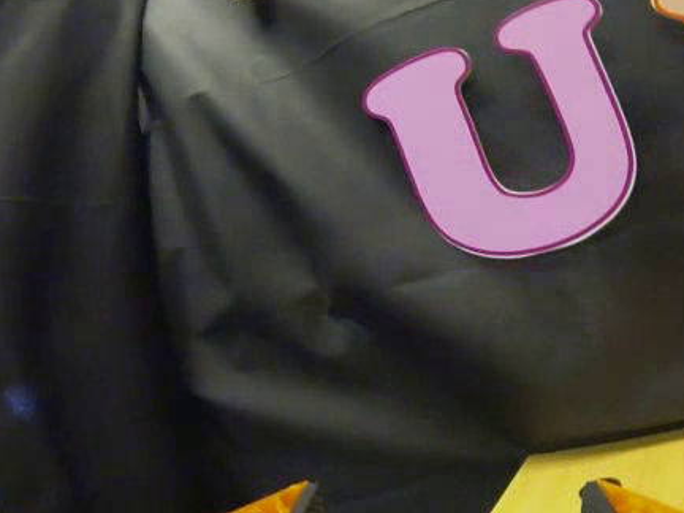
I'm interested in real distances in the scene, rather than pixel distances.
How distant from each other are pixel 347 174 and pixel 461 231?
0.17 meters

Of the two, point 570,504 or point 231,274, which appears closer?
point 570,504

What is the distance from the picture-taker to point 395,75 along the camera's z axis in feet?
1.97

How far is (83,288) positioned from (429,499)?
610mm

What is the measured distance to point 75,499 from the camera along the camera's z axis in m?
0.55

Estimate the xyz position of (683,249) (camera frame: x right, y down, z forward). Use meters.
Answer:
(0.377, -0.012, 0.472)

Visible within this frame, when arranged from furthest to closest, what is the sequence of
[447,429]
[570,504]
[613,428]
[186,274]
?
[186,274] > [447,429] > [613,428] > [570,504]

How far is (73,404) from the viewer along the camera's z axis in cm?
61.2

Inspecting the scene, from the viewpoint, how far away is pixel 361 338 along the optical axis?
0.68m

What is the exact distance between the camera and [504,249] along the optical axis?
56.8 centimetres

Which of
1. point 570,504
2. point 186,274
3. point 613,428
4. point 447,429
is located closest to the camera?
point 570,504

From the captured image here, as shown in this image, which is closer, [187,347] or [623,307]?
[623,307]

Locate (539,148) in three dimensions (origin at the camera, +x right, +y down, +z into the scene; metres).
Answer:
(0.219, -0.143, 0.531)

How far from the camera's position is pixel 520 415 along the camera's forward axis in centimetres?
62.2

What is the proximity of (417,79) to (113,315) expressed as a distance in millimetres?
563

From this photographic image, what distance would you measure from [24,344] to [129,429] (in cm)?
20.8

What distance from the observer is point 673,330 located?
1.616 feet

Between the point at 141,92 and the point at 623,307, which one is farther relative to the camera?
the point at 141,92

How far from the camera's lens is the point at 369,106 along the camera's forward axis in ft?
2.04

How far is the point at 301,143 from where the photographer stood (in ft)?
2.21

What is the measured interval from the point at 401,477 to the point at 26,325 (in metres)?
0.58

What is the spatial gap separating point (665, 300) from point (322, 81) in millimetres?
543

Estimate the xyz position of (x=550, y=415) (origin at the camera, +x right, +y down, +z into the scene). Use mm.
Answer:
(269, 243, 600)
